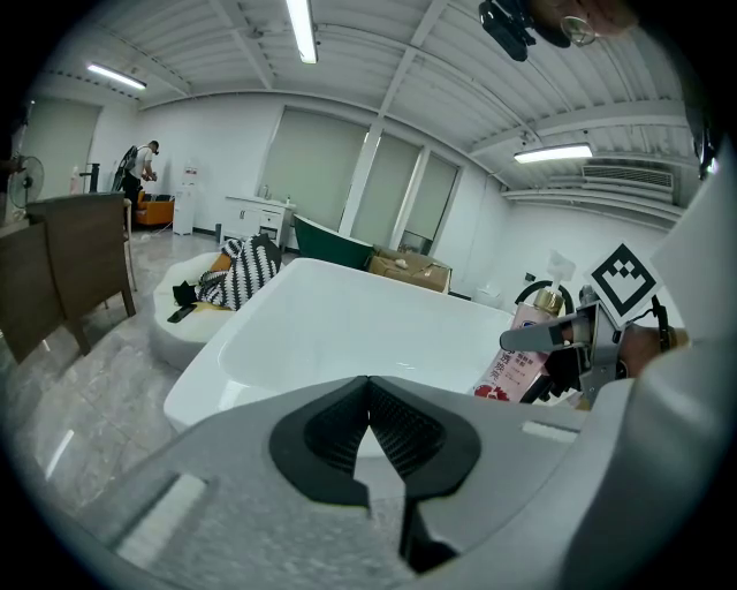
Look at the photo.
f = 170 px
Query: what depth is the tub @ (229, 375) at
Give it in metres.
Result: 0.191 metres
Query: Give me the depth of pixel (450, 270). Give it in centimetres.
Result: 191.4 centimetres
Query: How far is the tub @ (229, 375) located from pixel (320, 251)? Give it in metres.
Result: 2.304 metres
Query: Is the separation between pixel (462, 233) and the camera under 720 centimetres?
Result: yes
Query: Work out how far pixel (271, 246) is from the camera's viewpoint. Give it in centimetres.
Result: 91.0 centimetres
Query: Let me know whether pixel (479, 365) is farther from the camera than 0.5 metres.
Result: yes
